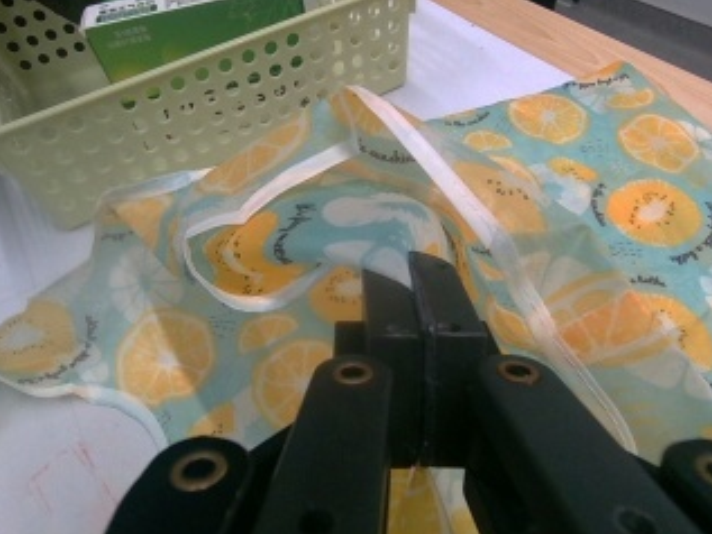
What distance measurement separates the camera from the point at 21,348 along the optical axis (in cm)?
24.9

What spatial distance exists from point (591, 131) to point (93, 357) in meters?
0.33

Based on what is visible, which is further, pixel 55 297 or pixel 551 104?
pixel 551 104

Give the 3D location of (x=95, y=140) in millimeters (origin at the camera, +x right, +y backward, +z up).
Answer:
(-149, -280, 73)

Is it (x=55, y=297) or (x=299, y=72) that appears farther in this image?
(x=299, y=72)

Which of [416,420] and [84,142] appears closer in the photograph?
[416,420]

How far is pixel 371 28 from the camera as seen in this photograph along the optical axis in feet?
1.06

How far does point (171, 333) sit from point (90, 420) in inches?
2.16

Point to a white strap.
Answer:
(445, 182)

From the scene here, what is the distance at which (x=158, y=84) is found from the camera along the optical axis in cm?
27.6

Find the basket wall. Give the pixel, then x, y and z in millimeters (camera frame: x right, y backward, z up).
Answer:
[223, 108], at (-84, -310, 101)

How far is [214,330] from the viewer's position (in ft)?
0.83

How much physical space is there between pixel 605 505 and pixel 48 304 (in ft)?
0.93

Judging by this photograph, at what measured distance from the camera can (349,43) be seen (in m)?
0.32

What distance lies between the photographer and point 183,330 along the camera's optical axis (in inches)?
10.17

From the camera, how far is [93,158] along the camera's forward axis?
0.946 ft

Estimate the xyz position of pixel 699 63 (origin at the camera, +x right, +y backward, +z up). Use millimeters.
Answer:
(973, -1359, 576)

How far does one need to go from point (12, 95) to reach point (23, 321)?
23.4 centimetres

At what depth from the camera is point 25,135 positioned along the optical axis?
0.26 meters
